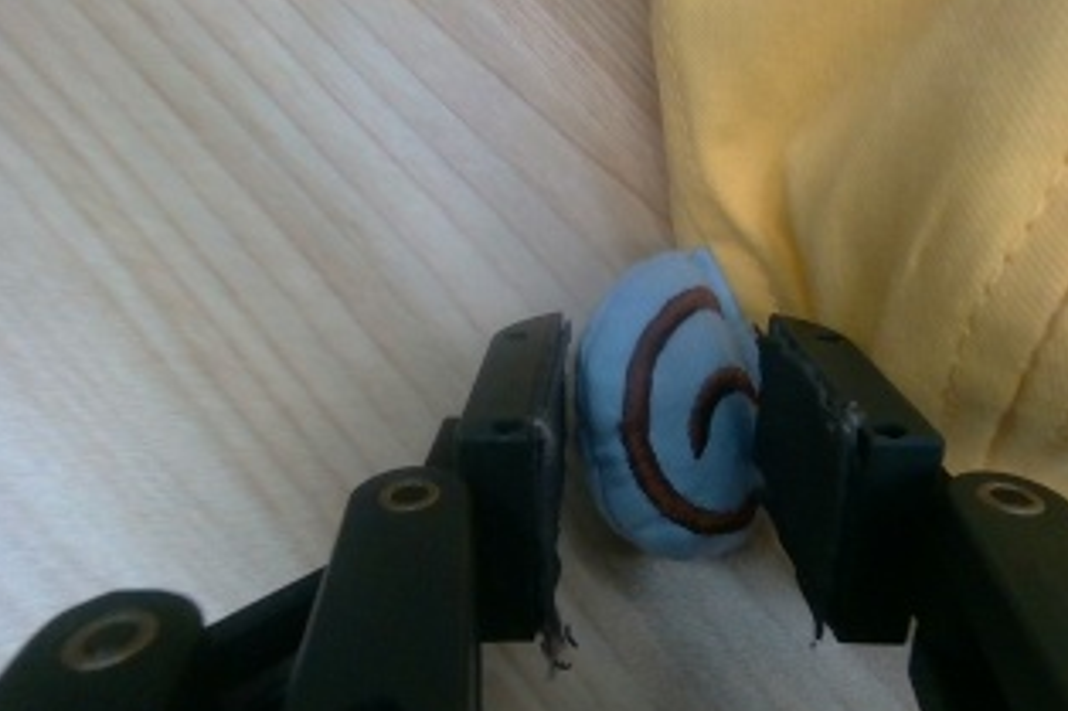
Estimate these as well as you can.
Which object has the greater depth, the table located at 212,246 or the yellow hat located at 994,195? The table.
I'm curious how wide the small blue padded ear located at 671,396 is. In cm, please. 2.3 centimetres.
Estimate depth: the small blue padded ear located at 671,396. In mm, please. 91 millimetres.
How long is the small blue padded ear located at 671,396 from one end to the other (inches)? 1.7 inches.
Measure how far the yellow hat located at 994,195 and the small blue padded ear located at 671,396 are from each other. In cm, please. 4.6 centimetres.
